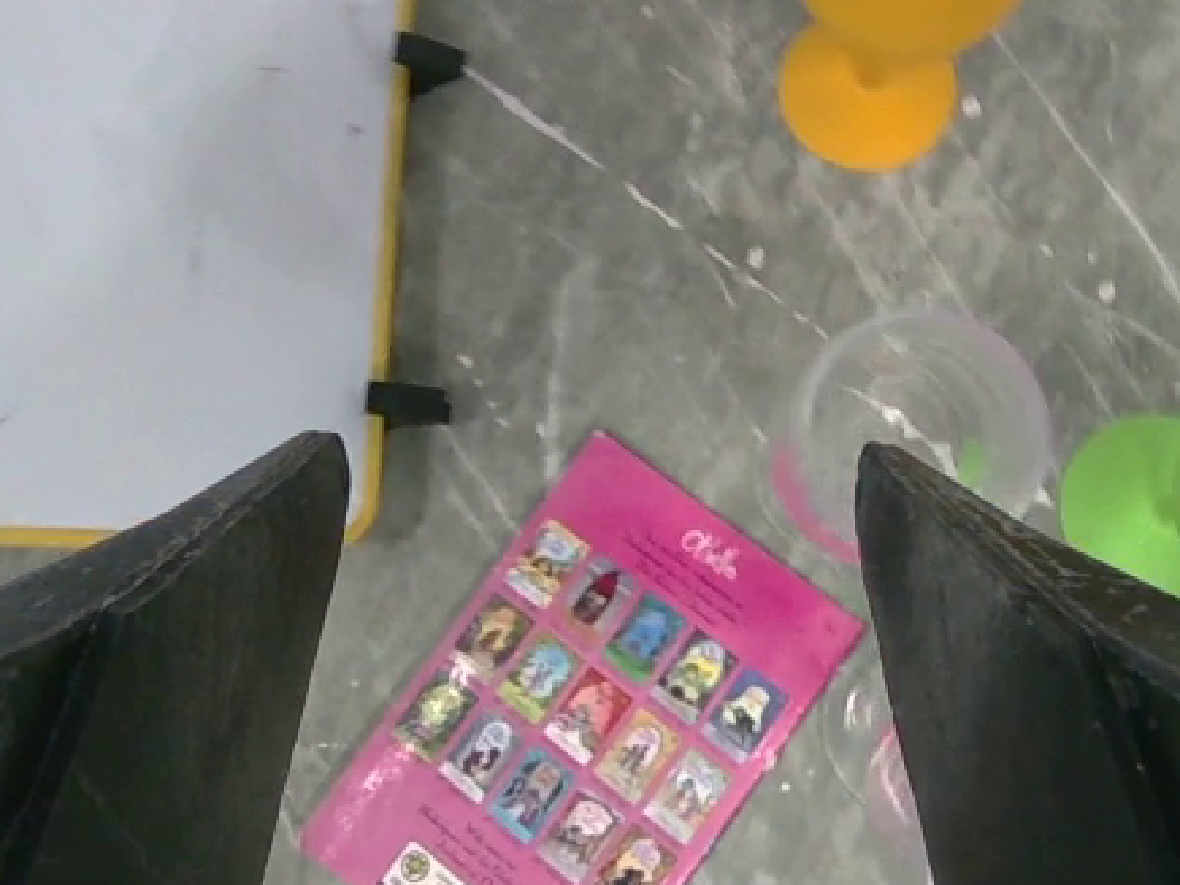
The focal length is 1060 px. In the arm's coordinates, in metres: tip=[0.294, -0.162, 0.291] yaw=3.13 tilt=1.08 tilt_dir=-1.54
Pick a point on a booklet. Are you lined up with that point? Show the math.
Booklet: pixel (599, 702)
Spot straight below the gripper: (688, 523)
Offset right in the picture ≈ -0.035 m
Offset up in the picture ≈ -0.068 m
Picture right, in the arm's axes = (cos(yaw), sin(yaw)) = (cos(3.13), sin(3.13)) = (-1.000, 0.012)
Picture up, in the arm's axes = (-sin(yaw), cos(yaw)) = (-0.012, -1.000)
Move = offset right × picture right + offset up × picture up = -0.035 × (-1.000, 0.012) + (-0.068) × (-0.012, -1.000) = (0.036, 0.068) m
Goal = tip + move = (0.294, -0.162) + (0.036, 0.068) = (0.330, -0.094) m
Distance to move = √(0.036² + 0.068²) = 0.077 m
Lined up (within 0.02 m)? 0.077 ≥ 0.02, so no
